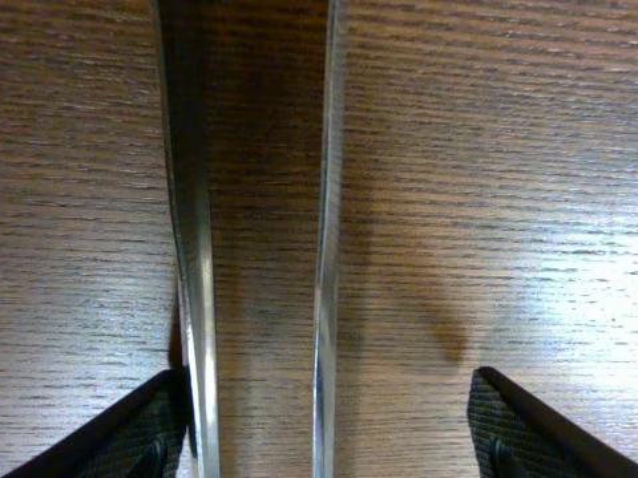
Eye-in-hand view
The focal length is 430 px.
The nearer to the camera, of the spot at (97, 331) and the spot at (243, 118), is the spot at (243, 118).
The nearer to the camera, of the spot at (219, 41) and the spot at (566, 274), is the spot at (219, 41).
The camera depth at the spot at (396, 161) is 7 cm.
